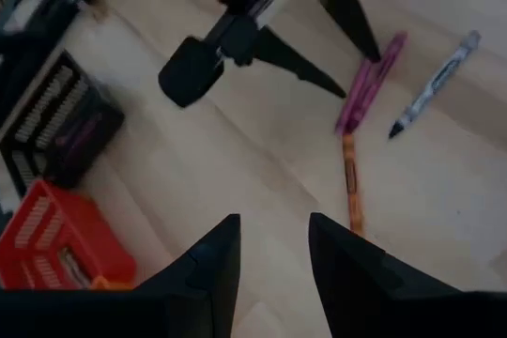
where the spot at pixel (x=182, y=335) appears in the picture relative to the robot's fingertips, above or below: Below
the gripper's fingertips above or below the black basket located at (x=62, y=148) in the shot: Below
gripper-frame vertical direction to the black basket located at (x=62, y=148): Down
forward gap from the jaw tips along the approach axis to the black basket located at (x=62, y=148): 23 centimetres
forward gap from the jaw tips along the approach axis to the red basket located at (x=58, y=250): 22 centimetres
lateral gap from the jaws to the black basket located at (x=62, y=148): Left 22 centimetres
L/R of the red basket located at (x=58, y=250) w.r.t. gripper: Left
